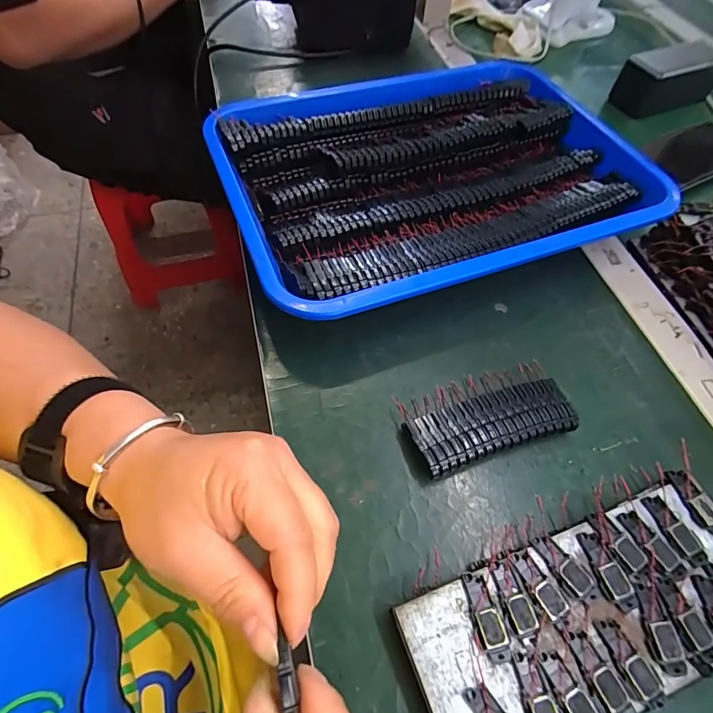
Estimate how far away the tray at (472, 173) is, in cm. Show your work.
Edges: (265, 294), (666, 173)
True size ≈ 37.6 cm
Apparent size = √((666 − 265)² + (294 − 173)²) = 419 px
Focal length ≈ 430 px
Distance from the camera = focal length × true size / apparent size = 430 × 37.6 / 419 = 38.6 cm
